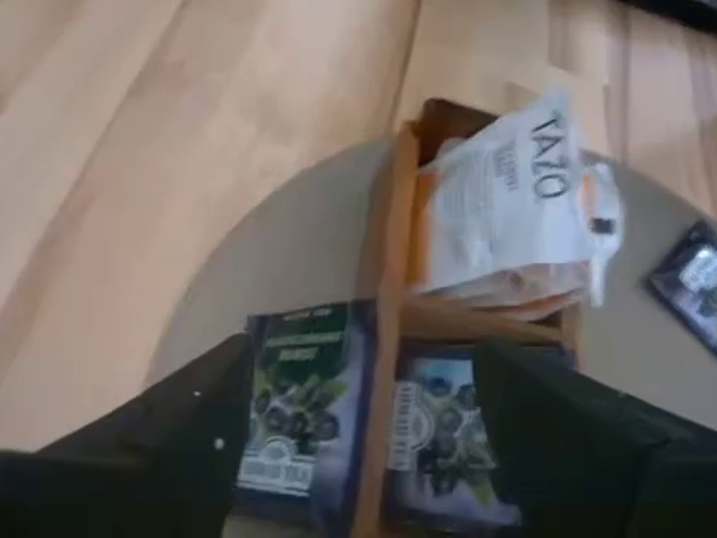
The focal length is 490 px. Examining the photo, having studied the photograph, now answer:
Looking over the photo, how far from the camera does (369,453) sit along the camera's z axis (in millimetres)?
149

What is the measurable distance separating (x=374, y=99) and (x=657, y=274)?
184mm

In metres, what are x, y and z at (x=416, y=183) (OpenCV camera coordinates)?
(0.024, -0.036, 0.207)

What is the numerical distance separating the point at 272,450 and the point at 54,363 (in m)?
0.093

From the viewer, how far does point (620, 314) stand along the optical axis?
0.852ft

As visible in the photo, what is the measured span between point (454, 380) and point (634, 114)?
256 mm

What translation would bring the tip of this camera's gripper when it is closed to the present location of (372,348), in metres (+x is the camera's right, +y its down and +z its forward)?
(0.002, 0.008, 0.056)

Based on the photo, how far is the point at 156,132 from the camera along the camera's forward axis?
233 millimetres

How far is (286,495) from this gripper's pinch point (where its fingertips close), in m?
0.076

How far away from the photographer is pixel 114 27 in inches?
10.01

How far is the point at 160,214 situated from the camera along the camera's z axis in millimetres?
216

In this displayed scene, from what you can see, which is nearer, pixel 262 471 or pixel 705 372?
pixel 262 471

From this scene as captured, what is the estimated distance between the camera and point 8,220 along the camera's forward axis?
19.6 centimetres

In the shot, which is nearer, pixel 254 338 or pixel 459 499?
pixel 459 499

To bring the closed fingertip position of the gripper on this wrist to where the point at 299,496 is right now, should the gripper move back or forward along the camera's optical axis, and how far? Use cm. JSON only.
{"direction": "forward", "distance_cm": 4.3}

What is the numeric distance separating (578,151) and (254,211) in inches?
5.45

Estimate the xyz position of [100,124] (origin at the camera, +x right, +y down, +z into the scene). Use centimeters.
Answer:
(-12.6, -7.0, 22.7)

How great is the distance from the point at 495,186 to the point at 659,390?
0.149m

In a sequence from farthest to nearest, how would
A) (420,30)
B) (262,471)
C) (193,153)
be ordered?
(420,30), (193,153), (262,471)

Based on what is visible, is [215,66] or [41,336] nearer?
[41,336]

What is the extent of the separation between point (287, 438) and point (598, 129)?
27.8 cm

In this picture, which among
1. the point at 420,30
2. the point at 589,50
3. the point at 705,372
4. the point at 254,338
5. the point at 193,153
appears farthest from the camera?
the point at 589,50

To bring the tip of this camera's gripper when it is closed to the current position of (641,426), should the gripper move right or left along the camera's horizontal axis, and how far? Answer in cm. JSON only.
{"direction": "right", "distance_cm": 3.6}

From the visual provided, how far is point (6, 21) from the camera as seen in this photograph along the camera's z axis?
0.237 m

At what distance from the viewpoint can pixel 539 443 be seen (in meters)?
0.083

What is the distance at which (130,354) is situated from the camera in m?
0.188

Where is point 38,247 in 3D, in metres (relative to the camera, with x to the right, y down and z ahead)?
(-0.136, -0.009, 0.195)
